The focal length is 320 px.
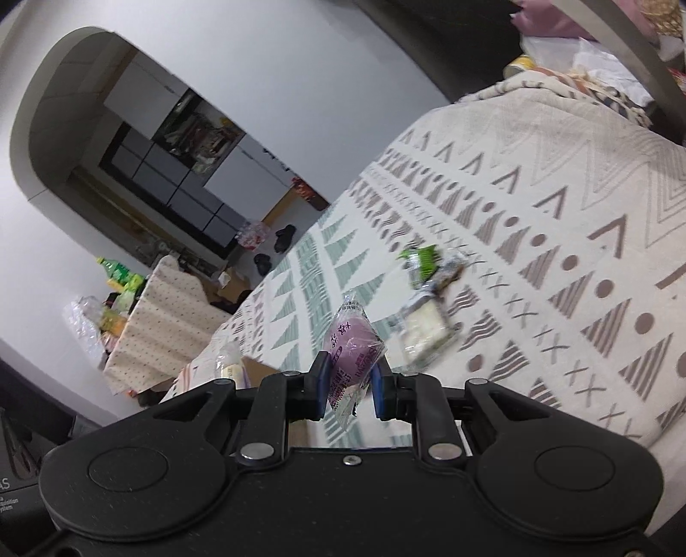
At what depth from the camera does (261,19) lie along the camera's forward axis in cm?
105.4

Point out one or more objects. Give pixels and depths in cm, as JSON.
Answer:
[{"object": "purple snack", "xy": [352, 342], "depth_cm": 13.0}]

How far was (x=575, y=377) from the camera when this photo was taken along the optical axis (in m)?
0.176

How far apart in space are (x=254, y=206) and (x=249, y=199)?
7.9 centimetres

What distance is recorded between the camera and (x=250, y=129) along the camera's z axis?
1344mm

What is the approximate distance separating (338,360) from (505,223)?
0.858ft

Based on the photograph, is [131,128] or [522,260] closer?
[522,260]

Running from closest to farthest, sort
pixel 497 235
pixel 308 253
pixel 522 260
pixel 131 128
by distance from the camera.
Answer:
pixel 522 260 < pixel 497 235 < pixel 308 253 < pixel 131 128

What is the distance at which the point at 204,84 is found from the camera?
1.171 meters

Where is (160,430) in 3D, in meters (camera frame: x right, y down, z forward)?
(-0.042, 0.033, 0.056)

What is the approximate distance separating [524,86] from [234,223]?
329.4 cm

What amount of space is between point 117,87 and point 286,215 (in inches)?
82.19

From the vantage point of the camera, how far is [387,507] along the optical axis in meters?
0.043

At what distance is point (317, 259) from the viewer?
61.5 centimetres

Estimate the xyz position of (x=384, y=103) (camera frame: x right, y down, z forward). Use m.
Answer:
(0.163, -0.887, 1.406)

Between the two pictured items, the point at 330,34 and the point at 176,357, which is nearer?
the point at 176,357

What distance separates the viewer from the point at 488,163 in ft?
1.248

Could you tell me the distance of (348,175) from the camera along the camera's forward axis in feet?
5.206
